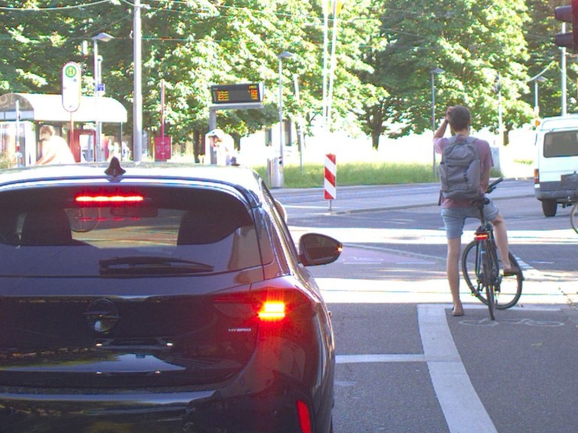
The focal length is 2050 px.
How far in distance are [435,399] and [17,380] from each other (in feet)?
17.7

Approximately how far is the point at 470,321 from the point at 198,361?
10.7 m

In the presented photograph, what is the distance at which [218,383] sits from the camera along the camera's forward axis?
24.2 feet

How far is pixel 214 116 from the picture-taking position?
7631cm

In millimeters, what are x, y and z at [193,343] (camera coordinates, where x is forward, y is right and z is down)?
(7269, -338, 448)

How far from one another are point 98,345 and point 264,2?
68.6 meters

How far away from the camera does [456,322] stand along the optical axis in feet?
58.0

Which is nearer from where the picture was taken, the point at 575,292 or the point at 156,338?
the point at 156,338

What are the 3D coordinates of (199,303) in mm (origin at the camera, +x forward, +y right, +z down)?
(7286, -319, 307)

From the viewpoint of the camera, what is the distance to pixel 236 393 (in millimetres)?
7304

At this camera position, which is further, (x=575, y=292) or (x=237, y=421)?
(x=575, y=292)

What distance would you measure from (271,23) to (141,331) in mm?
71010

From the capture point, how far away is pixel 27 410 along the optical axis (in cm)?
720

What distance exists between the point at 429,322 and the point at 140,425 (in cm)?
1056

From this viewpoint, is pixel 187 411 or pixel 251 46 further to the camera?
pixel 251 46

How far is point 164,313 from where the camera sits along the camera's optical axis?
7.24 metres

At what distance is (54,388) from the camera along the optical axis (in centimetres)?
727

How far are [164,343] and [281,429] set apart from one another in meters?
0.52

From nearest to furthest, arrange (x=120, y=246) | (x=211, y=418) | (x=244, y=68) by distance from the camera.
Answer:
1. (x=211, y=418)
2. (x=120, y=246)
3. (x=244, y=68)

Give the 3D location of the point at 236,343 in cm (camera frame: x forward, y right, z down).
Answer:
(734, -19, 45)

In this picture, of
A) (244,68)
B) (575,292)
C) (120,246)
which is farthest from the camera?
(244,68)

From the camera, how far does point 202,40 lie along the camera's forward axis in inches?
3030

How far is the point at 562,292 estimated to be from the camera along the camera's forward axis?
21726 millimetres
